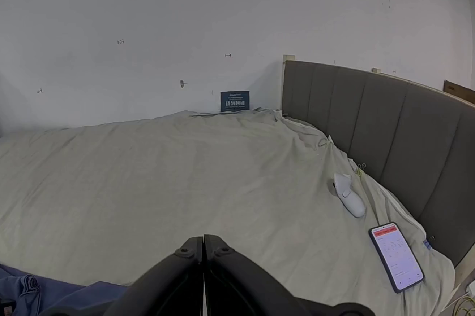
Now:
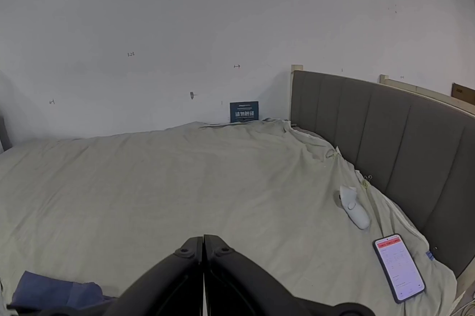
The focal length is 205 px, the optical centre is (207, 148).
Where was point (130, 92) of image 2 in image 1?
[119, 80]
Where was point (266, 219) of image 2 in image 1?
[259, 206]
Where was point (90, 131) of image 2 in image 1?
[78, 120]
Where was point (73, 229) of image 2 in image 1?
[58, 218]
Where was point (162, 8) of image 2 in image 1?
out of view
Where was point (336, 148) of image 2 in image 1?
[328, 137]
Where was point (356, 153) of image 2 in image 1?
[349, 142]
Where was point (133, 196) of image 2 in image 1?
[120, 183]
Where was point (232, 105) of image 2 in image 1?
[222, 94]
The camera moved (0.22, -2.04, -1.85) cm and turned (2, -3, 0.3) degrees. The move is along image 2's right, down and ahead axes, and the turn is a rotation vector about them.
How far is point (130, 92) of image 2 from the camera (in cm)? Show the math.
In image 1: (119, 80)
Lens distortion: too large to triangulate
Depth ≈ 115.2 cm
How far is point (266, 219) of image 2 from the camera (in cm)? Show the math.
In image 1: (259, 206)
Lens distortion: small
Corrected for the turn = (259, 206) rotated by (-2, 3, -0.3) degrees = (272, 214)
Disparity in x = 272 − 266 = 6 px, too small to triangulate
Depth ≈ 45.6 cm
